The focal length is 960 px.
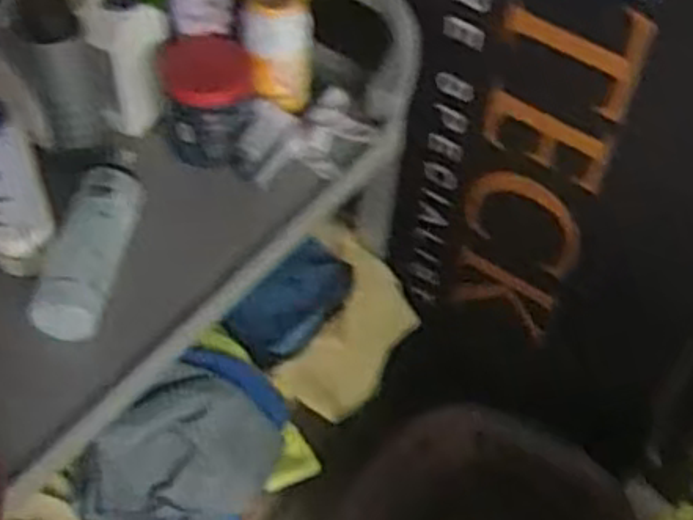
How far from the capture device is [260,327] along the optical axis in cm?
114.3

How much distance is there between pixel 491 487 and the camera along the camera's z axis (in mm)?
1441

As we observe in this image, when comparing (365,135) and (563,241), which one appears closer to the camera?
(365,135)

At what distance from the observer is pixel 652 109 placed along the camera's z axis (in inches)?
40.13

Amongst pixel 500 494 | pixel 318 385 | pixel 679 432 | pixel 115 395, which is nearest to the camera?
pixel 115 395

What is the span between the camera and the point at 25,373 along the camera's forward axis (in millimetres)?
873

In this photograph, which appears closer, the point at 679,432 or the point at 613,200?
the point at 613,200

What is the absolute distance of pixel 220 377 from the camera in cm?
104.9

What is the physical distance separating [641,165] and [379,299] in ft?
1.207

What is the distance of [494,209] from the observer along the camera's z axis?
1213 millimetres

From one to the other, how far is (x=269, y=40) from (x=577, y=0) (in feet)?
1.042

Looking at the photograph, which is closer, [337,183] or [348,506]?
[337,183]

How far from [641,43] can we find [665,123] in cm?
11.1

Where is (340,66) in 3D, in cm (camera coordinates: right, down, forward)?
(-0.7, -22.5, 112.1)

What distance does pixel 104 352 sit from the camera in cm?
89.5

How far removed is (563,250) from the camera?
1210 mm

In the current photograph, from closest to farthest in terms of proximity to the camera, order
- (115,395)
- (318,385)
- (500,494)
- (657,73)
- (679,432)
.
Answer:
(115,395)
(657,73)
(318,385)
(500,494)
(679,432)

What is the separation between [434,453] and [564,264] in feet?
1.380

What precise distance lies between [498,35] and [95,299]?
534mm

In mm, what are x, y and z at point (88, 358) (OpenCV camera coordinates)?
(-235, 91, 890)

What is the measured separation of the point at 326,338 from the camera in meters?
1.187

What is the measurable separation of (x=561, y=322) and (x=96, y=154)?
669 mm

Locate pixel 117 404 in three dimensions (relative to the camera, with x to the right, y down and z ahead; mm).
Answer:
(-211, 134, 895)
